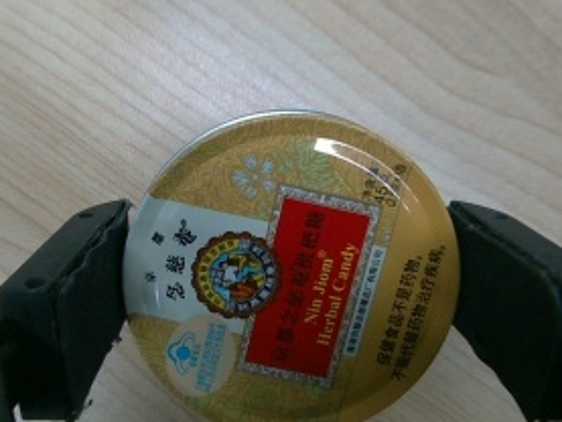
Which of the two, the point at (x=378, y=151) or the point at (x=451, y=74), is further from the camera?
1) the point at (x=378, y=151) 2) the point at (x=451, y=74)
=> 2
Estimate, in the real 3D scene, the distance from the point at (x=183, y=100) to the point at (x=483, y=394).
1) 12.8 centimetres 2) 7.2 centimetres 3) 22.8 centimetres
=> 1
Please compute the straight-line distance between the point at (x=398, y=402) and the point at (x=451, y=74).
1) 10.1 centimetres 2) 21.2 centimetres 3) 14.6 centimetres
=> 1
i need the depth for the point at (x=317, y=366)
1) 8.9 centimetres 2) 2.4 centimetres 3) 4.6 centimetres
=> 1
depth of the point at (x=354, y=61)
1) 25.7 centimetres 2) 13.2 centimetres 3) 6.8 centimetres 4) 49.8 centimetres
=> 2
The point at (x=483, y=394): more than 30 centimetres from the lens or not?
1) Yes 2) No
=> 2
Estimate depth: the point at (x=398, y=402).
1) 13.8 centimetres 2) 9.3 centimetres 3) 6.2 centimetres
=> 1
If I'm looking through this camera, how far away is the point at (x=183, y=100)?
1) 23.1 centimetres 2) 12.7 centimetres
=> 2
